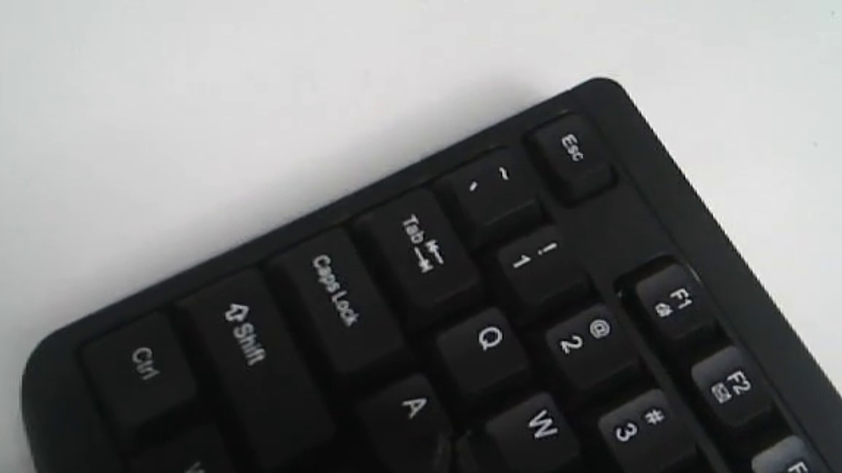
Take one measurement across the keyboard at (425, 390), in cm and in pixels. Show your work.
True size ≈ 15.4 cm
Endpoints: (22, 390), (833, 390)
Apparent size = 833 - 22 = 811 px
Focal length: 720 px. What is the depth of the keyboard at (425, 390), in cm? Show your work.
Depth = focal length * true size / apparent size = 720 * 15.4 / 811 = 13.7 cm
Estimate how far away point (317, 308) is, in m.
0.14
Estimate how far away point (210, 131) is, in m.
0.17
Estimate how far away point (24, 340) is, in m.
0.15
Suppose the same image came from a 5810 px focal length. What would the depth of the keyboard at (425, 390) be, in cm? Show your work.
Depth = focal length * true size / apparent size = 5810 * 15.4 / 811 = 110.3 cm
